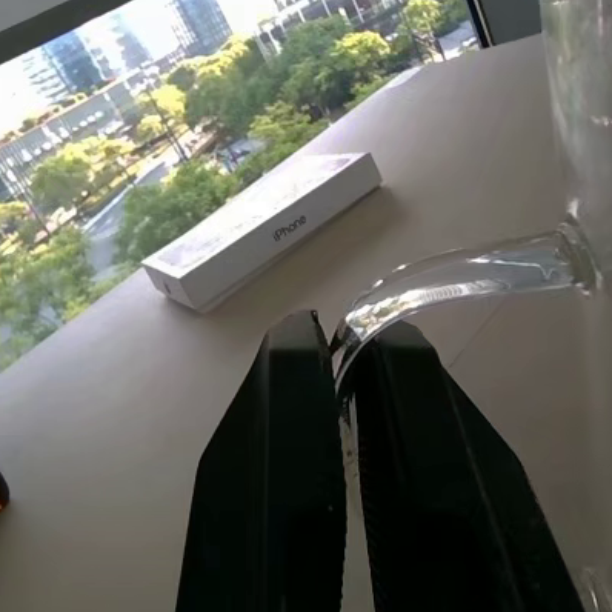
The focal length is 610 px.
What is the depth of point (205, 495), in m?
0.07
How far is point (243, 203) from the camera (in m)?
0.49
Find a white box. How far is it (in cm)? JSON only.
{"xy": [202, 266], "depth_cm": 41.9}
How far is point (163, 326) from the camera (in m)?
0.42
